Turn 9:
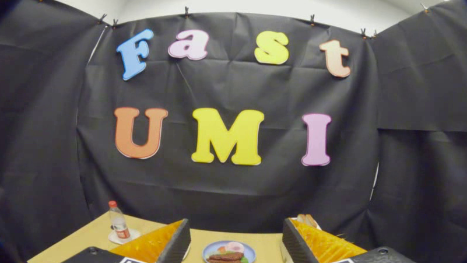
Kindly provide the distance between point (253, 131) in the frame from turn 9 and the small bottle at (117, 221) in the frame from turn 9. That's roughly 31.1 inches.
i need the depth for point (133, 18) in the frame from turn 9 41.2 inches or so.
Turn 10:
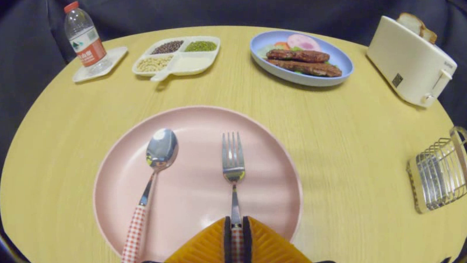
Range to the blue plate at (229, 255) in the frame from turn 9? Estimated at 21.5 inches.
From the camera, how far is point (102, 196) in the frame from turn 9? Point (102, 196) in the frame from turn 9 sits about 35.8 inches away.
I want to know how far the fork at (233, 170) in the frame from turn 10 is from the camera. 7.3 inches, roughly.
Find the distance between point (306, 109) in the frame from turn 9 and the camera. Looks like 36.4 inches.
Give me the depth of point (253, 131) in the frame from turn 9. Roughly 36.9 inches.
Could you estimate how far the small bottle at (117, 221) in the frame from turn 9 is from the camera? Around 21.3 inches.
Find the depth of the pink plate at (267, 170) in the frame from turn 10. About 7.3 inches from the camera.
